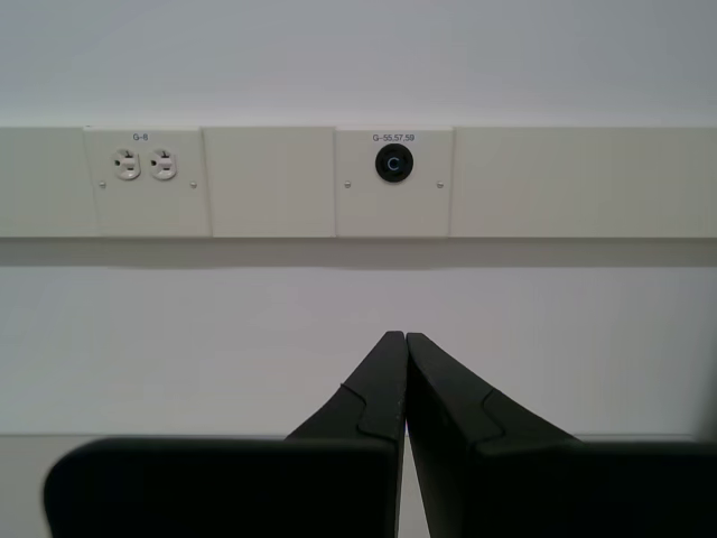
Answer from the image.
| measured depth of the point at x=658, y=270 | 20.7 inches |
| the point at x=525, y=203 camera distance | 18.1 inches |
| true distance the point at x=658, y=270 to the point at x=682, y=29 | 10.2 inches |
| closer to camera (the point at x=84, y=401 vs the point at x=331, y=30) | The point at x=331, y=30 |
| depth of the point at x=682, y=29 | 17.2 inches |
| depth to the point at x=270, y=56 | 17.1 inches |
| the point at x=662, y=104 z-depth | 18.0 inches |
